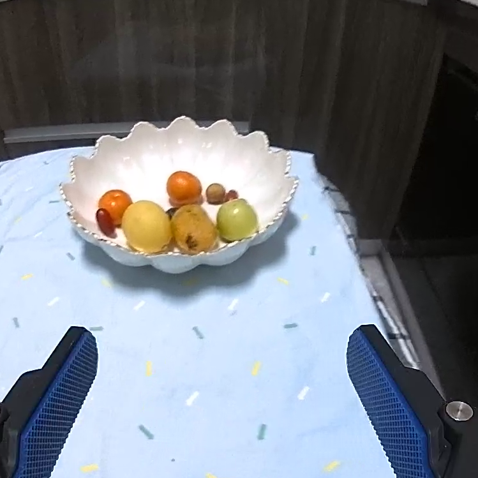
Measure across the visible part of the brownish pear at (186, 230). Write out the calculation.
Real size: about 4.9 cm
Opposite edges: (171, 234), (214, 223)
Apparent size = sqrt((214 - 171)^2 + (234 - 223)^2) = 44 px
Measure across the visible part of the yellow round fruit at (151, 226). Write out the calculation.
Real size: about 5.4 cm
Opposite edges: (122, 230), (170, 224)
Apparent size = sqrt((170 - 122)^2 + (230 - 224)^2) = 48 px
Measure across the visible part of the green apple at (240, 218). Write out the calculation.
Real size: about 4.8 cm
Opposite edges: (215, 225), (256, 215)
Apparent size = sqrt((256 - 215)^2 + (225 - 215)^2) = 42 px
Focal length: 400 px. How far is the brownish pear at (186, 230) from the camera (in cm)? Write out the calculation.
Distance from the camera = focal length * real size / apparent size = 400 * 4.9 / 44 = 44.5 cm
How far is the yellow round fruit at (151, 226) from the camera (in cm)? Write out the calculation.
Distance from the camera = focal length * real size / apparent size = 400 * 5.4 / 48 = 45.0 cm
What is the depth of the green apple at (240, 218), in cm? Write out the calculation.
Distance from the camera = focal length * real size / apparent size = 400 * 4.8 / 42 = 45.7 cm
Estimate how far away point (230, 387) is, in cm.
32.5
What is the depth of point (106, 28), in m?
0.693
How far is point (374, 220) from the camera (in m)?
1.020
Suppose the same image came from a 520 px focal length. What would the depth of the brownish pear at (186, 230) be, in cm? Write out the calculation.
Distance from the camera = focal length * real size / apparent size = 520 * 4.9 / 44 = 57.9 cm
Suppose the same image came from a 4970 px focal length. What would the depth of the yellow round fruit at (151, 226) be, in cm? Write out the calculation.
Distance from the camera = focal length * real size / apparent size = 4970 * 5.4 / 48 = 559.1 cm
